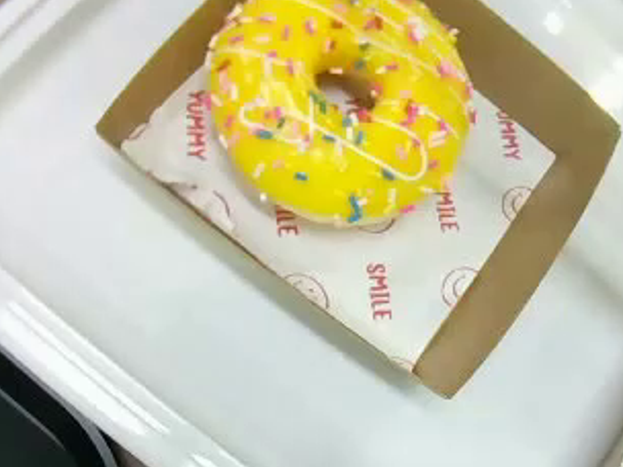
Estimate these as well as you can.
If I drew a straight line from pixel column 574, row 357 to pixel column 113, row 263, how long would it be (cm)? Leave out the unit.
16.0
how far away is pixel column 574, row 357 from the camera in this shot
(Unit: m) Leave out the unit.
0.245
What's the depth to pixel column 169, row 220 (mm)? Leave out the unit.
247
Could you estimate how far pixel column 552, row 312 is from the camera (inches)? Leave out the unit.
9.8
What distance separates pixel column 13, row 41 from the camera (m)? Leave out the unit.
0.247
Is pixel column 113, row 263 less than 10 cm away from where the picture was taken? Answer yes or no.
no
